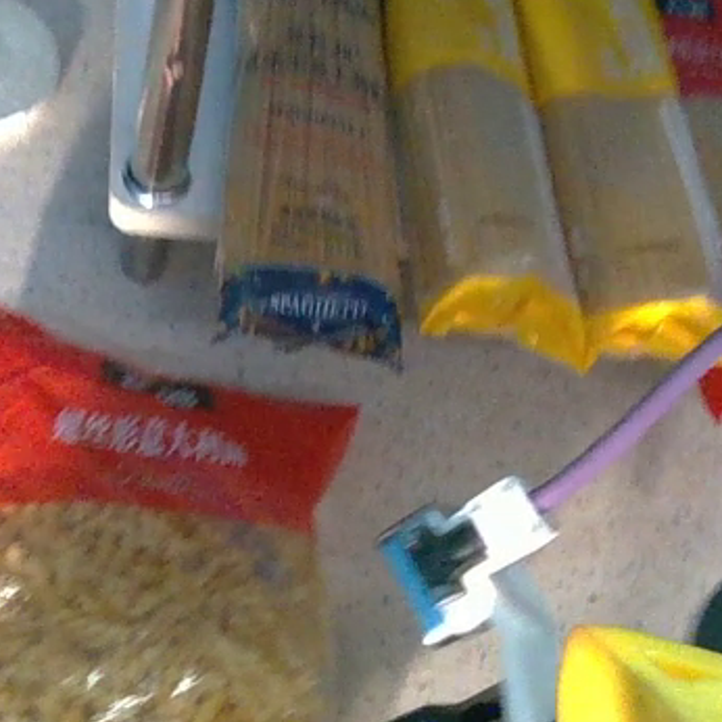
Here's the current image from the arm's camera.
[request] What is the vertical displacement of the shelf post near (182, 34) from the gripper axis in the gripper's frame? Give it in centimeters.
[reply] 4.8 centimeters up
[request] Estimate the distance between the camera and the shelf post near (182, 34). Give it in centimeters.
[reply] About 28.4 centimeters
[request] how far forward along the tool axis is the red bag near (140, 556) relative to the finger tips
Give it in centimeters.
[reply] About 16.2 centimeters
[request] L/R offset to the shelf post near (182, 34) from the tips? Give it in centimeters.
[reply] 3.1 centimeters to the left
[request] Which side of the fingers is the red bag near (140, 556) on, and how far over? Give it in centimeters.
[reply] 4.5 centimeters to the left
